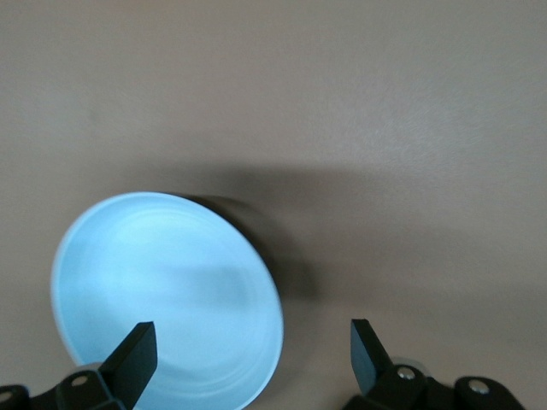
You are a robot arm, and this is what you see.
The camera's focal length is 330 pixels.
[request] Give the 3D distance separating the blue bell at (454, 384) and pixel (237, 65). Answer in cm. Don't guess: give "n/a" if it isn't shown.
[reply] n/a
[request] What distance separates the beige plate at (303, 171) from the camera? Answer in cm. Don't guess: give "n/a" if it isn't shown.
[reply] n/a
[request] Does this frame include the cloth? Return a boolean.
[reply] false
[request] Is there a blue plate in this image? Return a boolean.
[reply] true
